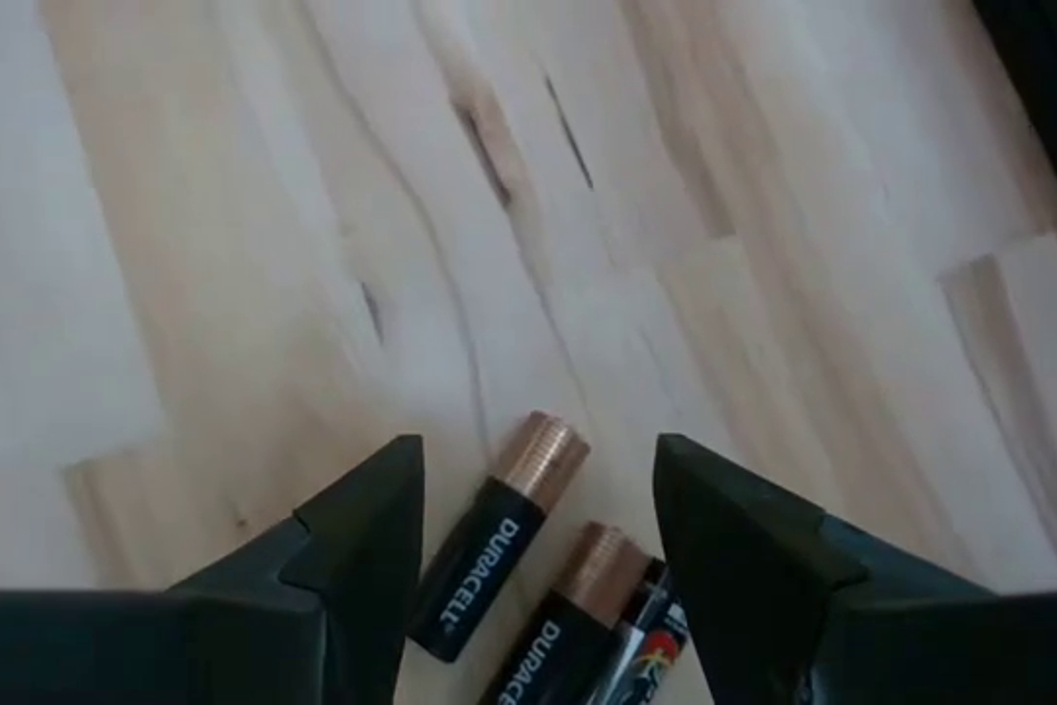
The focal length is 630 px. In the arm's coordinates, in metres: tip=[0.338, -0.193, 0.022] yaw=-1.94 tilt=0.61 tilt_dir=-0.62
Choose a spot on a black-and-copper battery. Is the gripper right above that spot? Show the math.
Black-and-copper battery: at (482, 549)
Going straight down, the gripper lands at: (519, 468)
Error right in the picture ~ -0.007 m
Error up in the picture ~ -0.016 m
Picture right, in the arm's axes = (cos(yaw), sin(yaw)) = (cos(-1.94), sin(-1.94)) = (-0.361, -0.933)
Picture up, in the arm's axes = (-sin(yaw), cos(yaw)) = (0.933, -0.361)
Move = error right * picture right + error up * picture up = -0.007 * (-0.361, -0.933) + (-0.016) * (0.933, -0.361) = (-0.012, 0.012) m
New position = tip + move = (0.338, -0.193) + (-0.012, 0.012) = (0.326, -0.181) m
Distance to move = sqrt((-0.012)**2 + 0.012**2) = 0.017 m
Lined up (within 0.02 m)? 0.017 < 0.02, so yes
